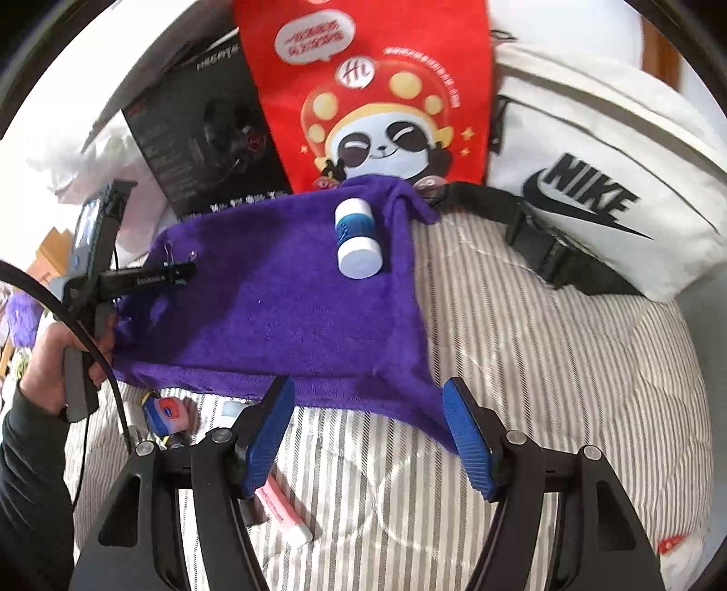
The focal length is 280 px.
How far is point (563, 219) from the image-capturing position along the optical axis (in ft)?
0.712

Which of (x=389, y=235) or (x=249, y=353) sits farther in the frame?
(x=389, y=235)

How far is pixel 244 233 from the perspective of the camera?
30.1 centimetres

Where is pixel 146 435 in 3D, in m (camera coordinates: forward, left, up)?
(0.184, 0.215, -0.121)

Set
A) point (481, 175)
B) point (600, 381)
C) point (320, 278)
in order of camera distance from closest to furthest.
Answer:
point (600, 381) → point (320, 278) → point (481, 175)

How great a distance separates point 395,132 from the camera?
0.774 ft

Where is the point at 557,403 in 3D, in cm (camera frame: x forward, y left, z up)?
(15.9, -13.5, -6.7)

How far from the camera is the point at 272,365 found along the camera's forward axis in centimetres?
20.6

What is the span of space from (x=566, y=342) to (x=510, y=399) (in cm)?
7.1

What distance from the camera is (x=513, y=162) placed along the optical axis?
231 millimetres

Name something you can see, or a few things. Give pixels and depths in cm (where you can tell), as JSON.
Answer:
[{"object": "small blue-and-red tube", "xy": [166, 412], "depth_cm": 17.1}, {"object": "white-and-blue glue stick", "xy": [357, 237], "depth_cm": 22.3}, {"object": "pink stick", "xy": [284, 514], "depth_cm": 13.6}, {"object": "white Nike bag", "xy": [605, 182]}, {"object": "red panda bag", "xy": [377, 91], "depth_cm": 20.2}]

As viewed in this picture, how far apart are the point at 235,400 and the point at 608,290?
346 millimetres

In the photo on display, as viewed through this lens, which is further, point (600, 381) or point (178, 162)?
point (178, 162)

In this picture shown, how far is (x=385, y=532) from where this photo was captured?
0.132 metres

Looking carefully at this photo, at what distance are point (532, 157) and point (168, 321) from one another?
1.369 ft

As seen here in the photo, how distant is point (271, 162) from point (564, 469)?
0.366 meters

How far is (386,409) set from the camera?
165 millimetres

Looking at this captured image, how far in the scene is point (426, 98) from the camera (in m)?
0.203
